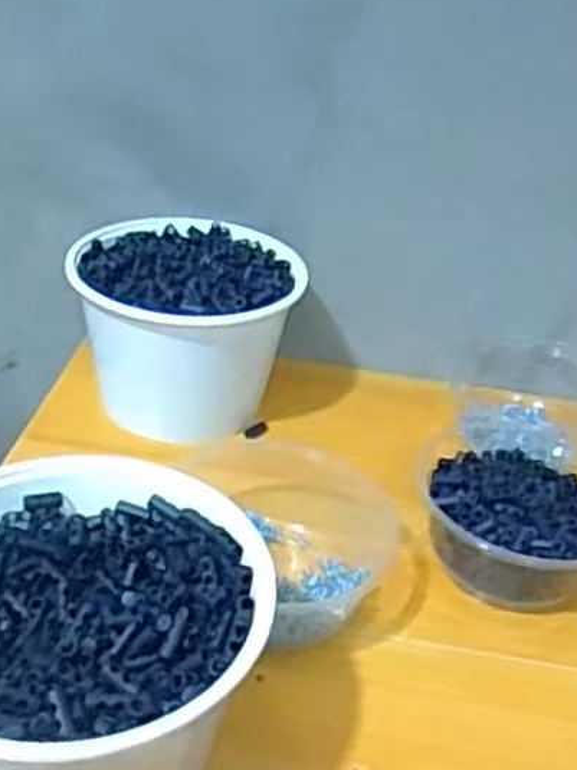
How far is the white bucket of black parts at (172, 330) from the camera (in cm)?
71.3
